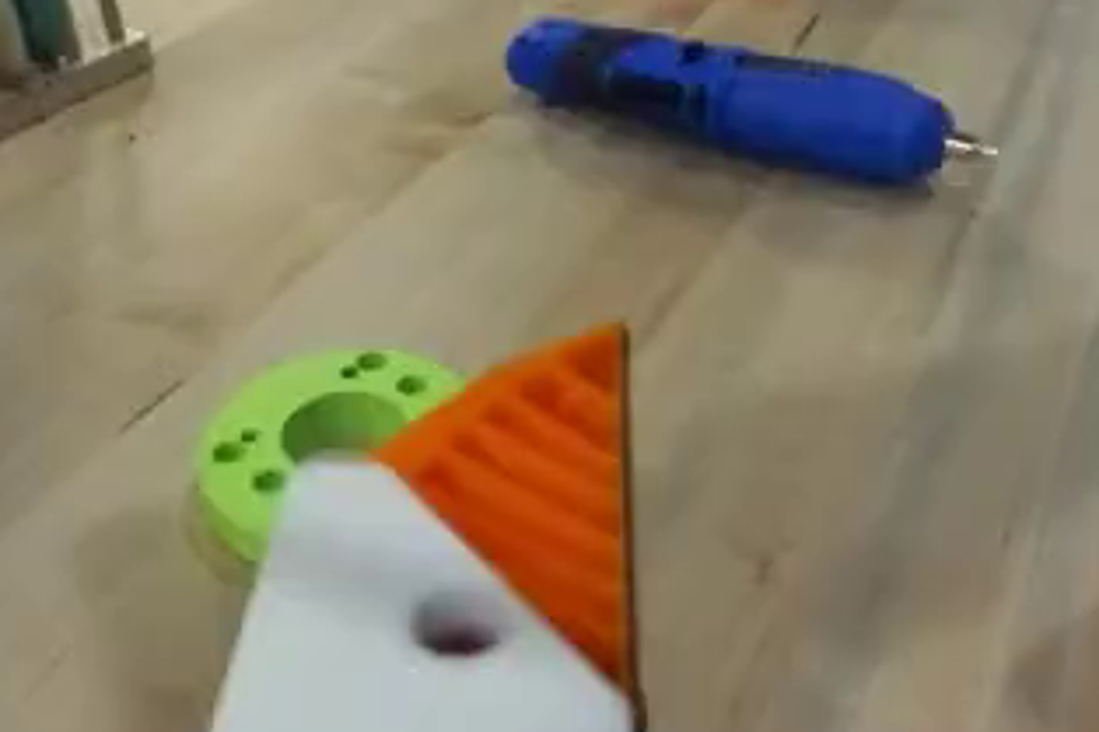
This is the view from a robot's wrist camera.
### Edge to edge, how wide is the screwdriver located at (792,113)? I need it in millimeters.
Around 44mm, I'd say.

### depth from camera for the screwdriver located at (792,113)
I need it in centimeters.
The camera is 54cm from the screwdriver located at (792,113).

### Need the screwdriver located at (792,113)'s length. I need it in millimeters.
Roughly 227mm at its longest.

